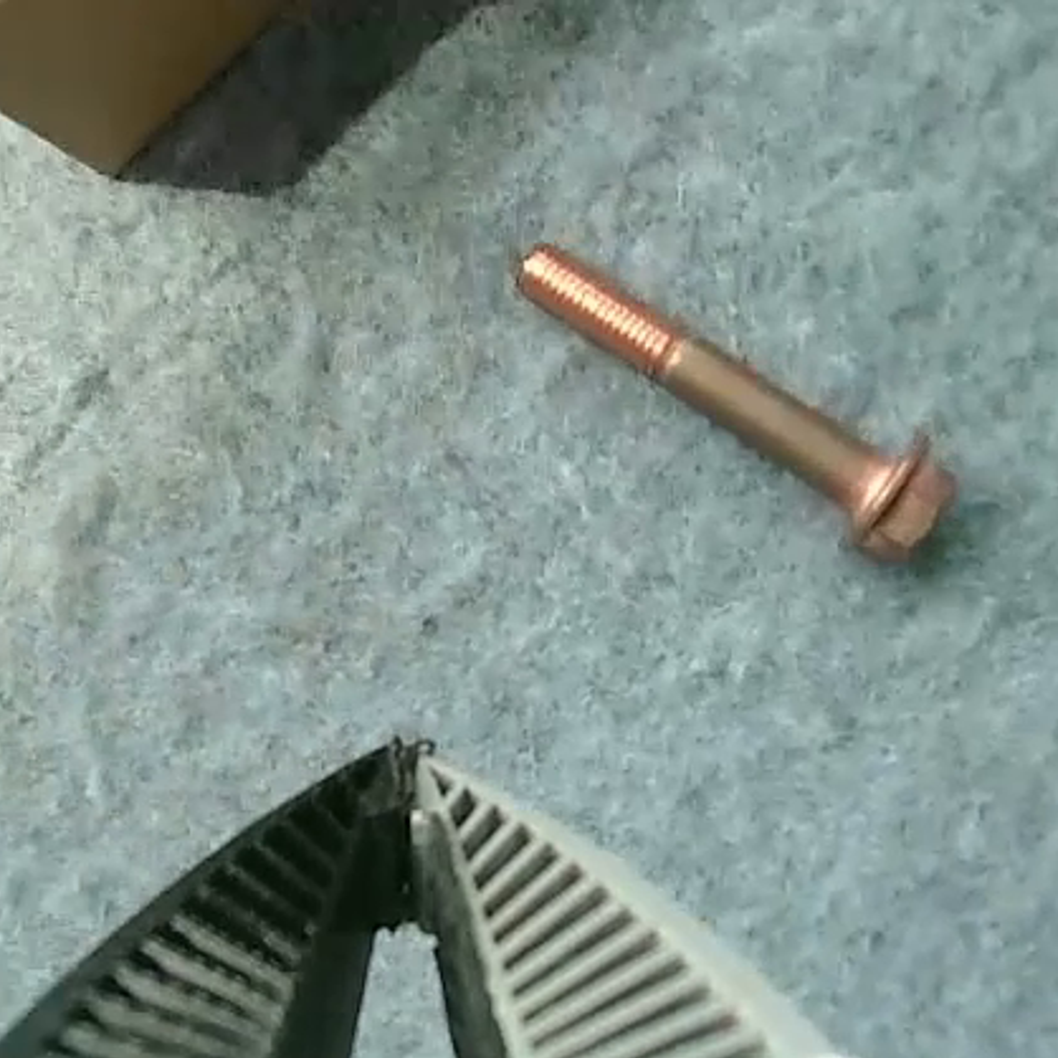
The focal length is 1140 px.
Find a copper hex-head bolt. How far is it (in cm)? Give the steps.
Location: (892, 494)
Edges: (596, 269), (934, 523)
Size in the image = √((934 − 596)² + (523 − 269)²) = 423 px
True size ≈ 6.6 cm
Depth = focal length × true size / size in the image = 1140 × 6.6 / 423 = 17.8 cm
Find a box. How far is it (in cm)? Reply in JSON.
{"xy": [94, 74], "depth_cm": 17.5}
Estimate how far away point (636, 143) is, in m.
0.185
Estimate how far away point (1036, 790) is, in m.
0.179
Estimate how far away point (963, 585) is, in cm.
17.9
